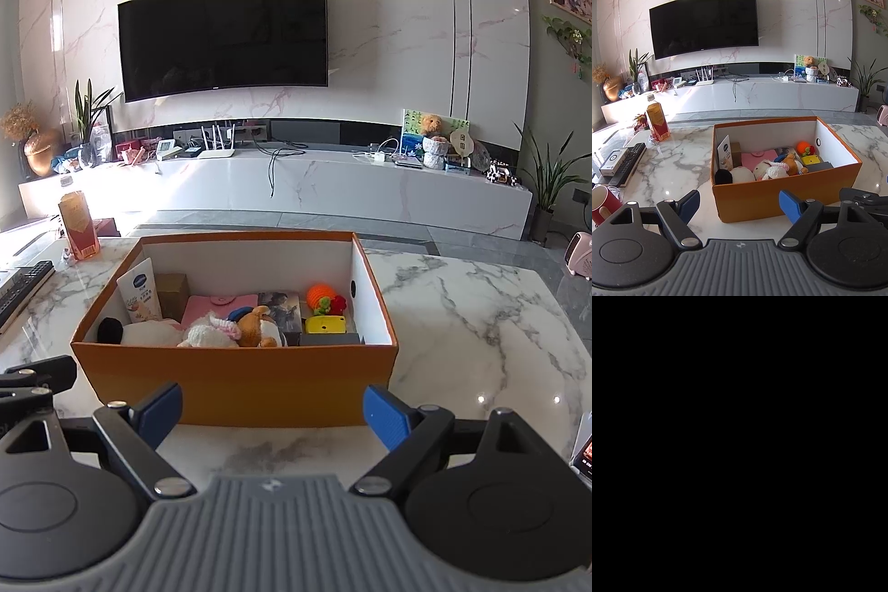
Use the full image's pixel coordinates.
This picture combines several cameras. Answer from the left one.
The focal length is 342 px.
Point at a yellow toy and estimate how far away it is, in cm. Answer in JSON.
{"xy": [325, 324], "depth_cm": 43.1}
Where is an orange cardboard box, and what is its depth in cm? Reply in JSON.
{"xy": [235, 378], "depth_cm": 28.8}
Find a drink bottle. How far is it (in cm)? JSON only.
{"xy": [78, 227], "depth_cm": 60.3}
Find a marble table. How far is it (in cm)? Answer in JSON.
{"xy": [485, 328], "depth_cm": 44.4}
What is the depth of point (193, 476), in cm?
29.3
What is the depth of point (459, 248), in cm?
149.2
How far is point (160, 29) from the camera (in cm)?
134.5
